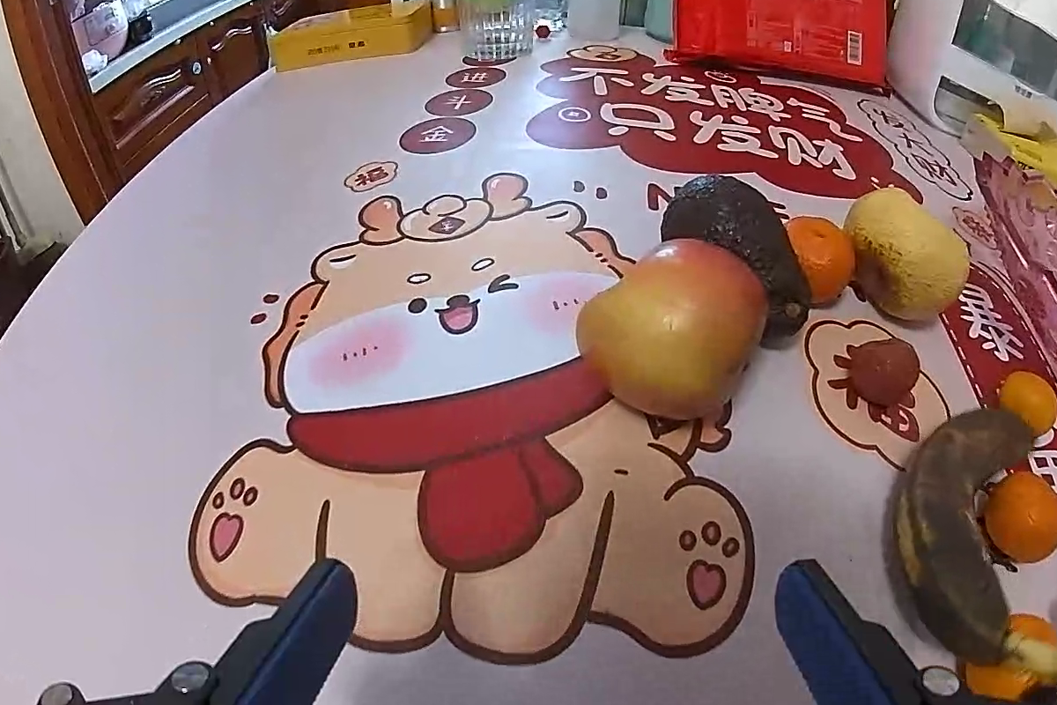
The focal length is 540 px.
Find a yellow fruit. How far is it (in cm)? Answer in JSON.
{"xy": [912, 263], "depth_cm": 21.0}
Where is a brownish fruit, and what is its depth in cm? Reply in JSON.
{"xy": [673, 334], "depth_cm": 16.4}
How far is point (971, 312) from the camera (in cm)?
26.3
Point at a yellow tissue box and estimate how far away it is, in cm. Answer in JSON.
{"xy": [369, 32], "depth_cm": 46.5}
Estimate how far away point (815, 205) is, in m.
0.313
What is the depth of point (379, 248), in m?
0.267
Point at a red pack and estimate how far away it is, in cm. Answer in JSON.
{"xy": [750, 0], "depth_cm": 41.0}
